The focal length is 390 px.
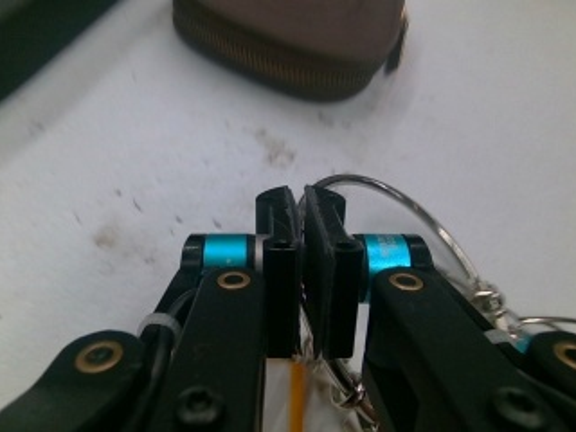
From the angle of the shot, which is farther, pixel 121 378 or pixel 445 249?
pixel 445 249

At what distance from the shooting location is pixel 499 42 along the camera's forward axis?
24.0cm

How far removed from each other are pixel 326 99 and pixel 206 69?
0.194 feet

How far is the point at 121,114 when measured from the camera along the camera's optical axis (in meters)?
0.16

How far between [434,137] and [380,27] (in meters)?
0.06

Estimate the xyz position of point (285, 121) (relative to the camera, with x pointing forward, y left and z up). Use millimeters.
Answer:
(176, 1, 42)

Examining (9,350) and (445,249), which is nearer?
(9,350)

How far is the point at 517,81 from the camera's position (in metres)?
0.22

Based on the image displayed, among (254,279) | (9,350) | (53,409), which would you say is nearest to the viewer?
(53,409)

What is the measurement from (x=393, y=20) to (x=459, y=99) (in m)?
0.06

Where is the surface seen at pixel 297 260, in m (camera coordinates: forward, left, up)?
(0.086, -0.002, -0.010)

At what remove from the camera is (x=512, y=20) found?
25.5 cm

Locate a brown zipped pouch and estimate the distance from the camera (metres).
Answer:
(290, 40), 0.162 metres

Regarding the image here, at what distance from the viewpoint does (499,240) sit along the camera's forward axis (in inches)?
6.53

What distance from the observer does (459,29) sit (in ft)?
0.78

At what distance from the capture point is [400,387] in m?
0.07

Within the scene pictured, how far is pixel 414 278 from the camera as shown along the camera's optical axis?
0.08 meters

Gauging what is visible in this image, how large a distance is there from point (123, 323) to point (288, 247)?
6.8 cm
